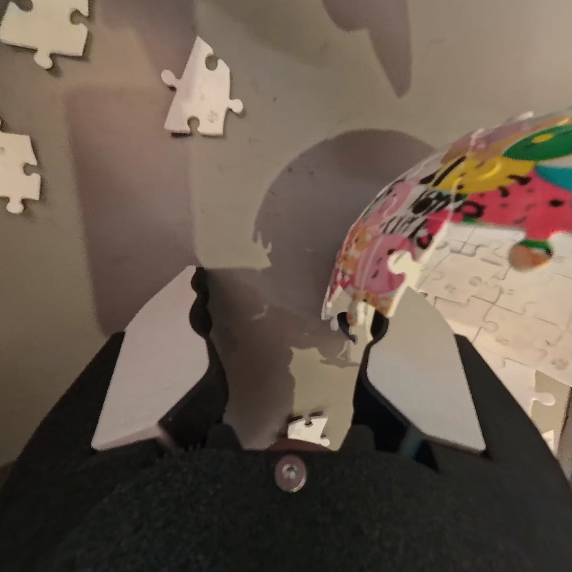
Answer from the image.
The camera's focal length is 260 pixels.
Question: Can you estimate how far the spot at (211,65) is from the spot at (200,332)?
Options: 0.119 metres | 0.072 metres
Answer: 0.119 metres

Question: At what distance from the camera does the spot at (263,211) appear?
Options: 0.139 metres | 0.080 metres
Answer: 0.139 metres

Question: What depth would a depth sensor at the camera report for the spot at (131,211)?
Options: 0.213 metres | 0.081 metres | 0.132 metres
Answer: 0.132 metres

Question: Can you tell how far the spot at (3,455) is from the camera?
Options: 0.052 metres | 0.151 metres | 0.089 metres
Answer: 0.151 metres

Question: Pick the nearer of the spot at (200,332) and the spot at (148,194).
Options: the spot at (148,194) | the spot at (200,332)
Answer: the spot at (200,332)

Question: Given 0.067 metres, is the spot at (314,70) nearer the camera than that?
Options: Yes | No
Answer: No

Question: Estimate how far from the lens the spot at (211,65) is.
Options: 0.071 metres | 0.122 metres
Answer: 0.122 metres

